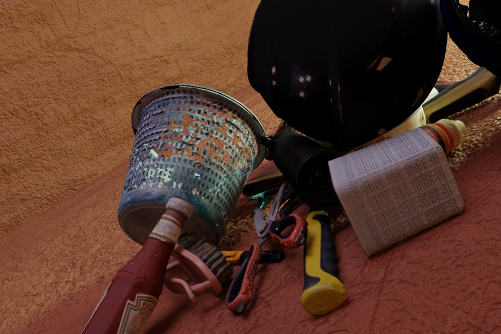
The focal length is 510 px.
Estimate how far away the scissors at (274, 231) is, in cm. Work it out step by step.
Edge pixels: (304, 219), (226, 307)
True span across the line of sight ≈ 14.2 cm
Span in pixels = √((304 - 226)² + (307 - 219)²) = 118 px
Depth = focal length × true span / span in pixels = 510 × 14.2 / 118 = 61.4 cm
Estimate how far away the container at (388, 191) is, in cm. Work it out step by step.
Edge pixels: (344, 211), (448, 161)
True span across the line of sight ≈ 12.1 cm
Span in pixels = √((448 - 344)² + (211 - 161)²) = 115 px
Depth = focal length × true span / span in pixels = 510 × 12.1 / 115 = 53.7 cm
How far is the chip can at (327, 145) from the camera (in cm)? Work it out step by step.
Edge pixels: (276, 130), (334, 148)
True span across the line of sight ≈ 11.5 cm
Span in pixels = √((334 - 276)² + (148 - 130)²) = 61 px
Depth = focal length × true span / span in pixels = 510 × 11.5 / 61 = 96.1 cm
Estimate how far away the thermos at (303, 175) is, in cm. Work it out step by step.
Edge pixels: (284, 130), (336, 206)
True span across the line of sight ≈ 12.4 cm
Span in pixels = √((336 - 284)² + (206 - 130)²) = 92 px
Depth = focal length × true span / span in pixels = 510 × 12.4 / 92 = 68.7 cm
